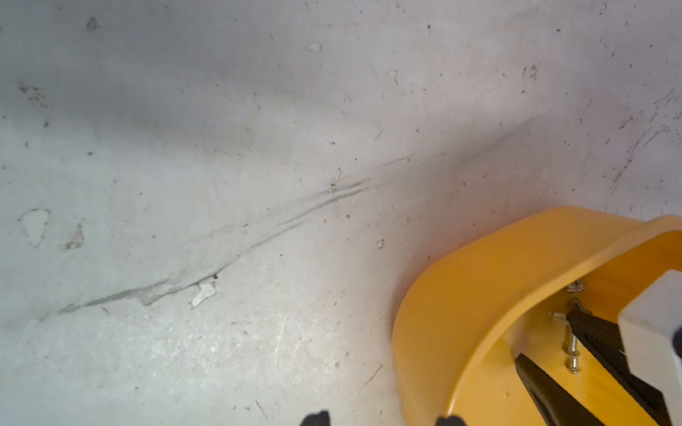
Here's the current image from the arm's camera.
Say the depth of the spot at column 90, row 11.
The estimated depth of the spot at column 90, row 11 from the camera is 12.7 cm.
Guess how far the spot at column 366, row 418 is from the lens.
By my estimate, the spot at column 366, row 418 is 20.8 cm from the camera.
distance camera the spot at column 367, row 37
The depth of the spot at column 367, row 37 is 15.7 cm.
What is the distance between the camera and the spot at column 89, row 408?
The spot at column 89, row 408 sits 15.8 cm from the camera.
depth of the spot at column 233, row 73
The spot at column 233, row 73 has a depth from the camera of 14.4 cm.
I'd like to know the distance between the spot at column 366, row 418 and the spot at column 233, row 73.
The segment joining the spot at column 366, row 418 and the spot at column 233, row 73 has a length of 16.6 cm.
